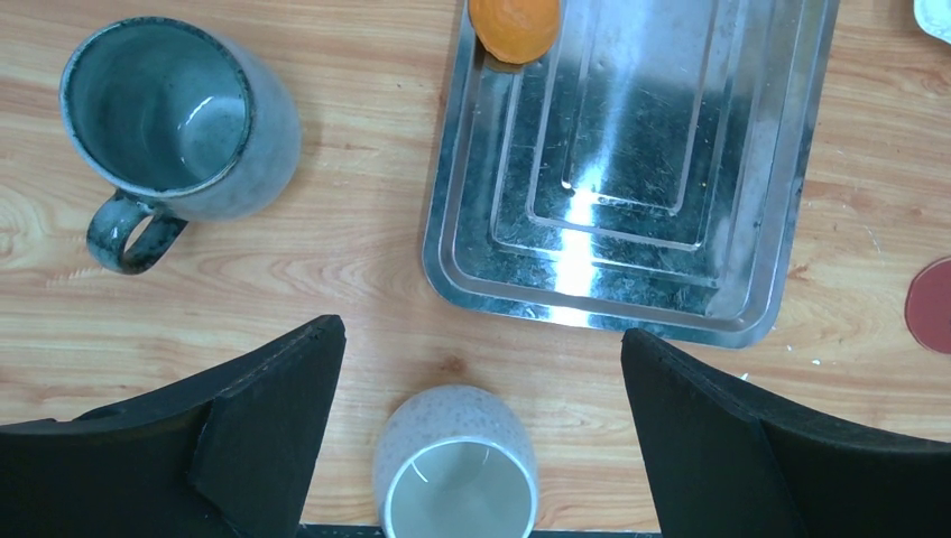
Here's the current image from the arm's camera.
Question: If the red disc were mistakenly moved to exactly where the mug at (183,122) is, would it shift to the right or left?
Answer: left

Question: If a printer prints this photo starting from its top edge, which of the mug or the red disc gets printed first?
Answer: the mug

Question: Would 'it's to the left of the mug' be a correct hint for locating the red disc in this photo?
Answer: no

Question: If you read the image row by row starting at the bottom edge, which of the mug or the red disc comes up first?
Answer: the red disc

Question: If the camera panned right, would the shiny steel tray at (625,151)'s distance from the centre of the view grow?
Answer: no

